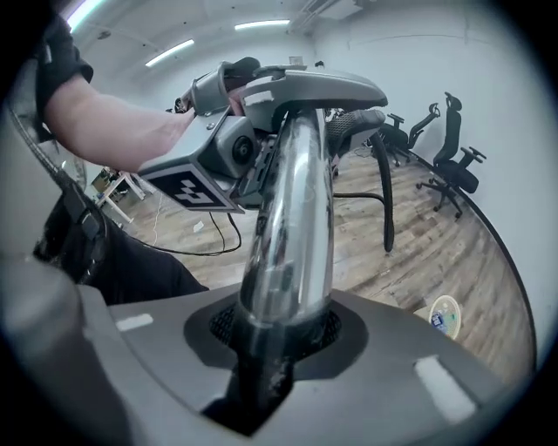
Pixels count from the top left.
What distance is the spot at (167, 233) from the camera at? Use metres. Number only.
1.27
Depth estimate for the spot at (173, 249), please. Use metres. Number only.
1.11
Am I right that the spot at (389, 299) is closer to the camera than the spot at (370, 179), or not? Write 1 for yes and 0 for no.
1
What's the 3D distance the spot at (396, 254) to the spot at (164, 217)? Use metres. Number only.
2.57
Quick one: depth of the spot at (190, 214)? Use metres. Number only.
1.41
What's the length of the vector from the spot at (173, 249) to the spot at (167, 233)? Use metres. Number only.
0.31
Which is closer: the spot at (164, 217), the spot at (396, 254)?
spot at (396, 254)
